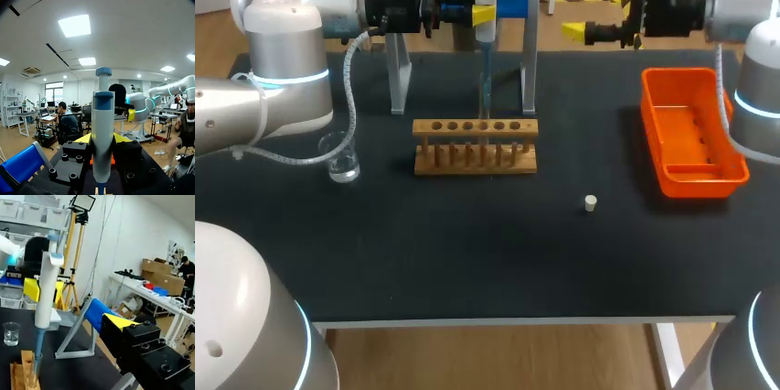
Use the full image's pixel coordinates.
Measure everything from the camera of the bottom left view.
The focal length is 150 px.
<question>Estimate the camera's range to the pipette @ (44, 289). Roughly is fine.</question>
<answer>0.20 metres.</answer>
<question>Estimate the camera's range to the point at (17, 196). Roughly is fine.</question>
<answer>1.72 metres.</answer>
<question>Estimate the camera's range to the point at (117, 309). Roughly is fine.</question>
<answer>2.61 metres.</answer>
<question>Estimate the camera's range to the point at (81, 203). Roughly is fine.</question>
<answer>1.57 metres.</answer>
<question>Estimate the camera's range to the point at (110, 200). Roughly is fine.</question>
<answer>2.56 metres.</answer>
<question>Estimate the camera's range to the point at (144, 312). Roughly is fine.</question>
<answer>3.39 metres.</answer>
